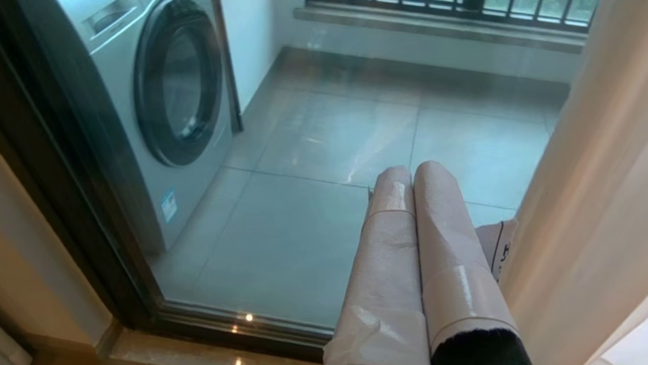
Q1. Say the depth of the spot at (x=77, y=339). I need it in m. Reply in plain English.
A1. The spot at (x=77, y=339) sits 1.21 metres from the camera.

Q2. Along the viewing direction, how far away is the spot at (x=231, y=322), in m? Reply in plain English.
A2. The spot at (x=231, y=322) appears at a camera distance of 1.26 metres.

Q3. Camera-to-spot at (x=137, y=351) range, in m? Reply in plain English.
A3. The distance between the lens and the spot at (x=137, y=351) is 1.29 metres.

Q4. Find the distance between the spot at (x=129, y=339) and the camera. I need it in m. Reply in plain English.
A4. The depth of the spot at (x=129, y=339) is 1.32 metres.

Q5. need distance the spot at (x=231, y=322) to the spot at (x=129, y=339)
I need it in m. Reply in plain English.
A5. The Euclidean distance from the spot at (x=231, y=322) to the spot at (x=129, y=339) measures 0.31 metres.

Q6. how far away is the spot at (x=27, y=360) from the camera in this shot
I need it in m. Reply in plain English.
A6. The spot at (x=27, y=360) sits 1.23 metres from the camera.

